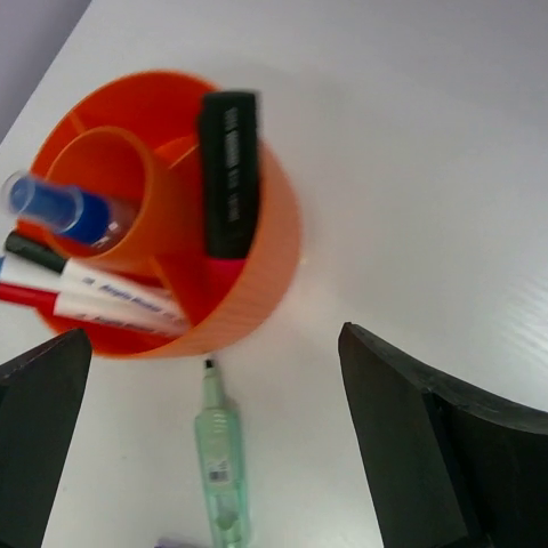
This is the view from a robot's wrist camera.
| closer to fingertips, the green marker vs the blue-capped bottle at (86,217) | the blue-capped bottle |
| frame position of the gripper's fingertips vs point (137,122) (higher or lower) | lower |
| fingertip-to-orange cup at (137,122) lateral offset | left: 1.9 inches |
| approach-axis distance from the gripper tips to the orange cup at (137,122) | 6.2 inches |
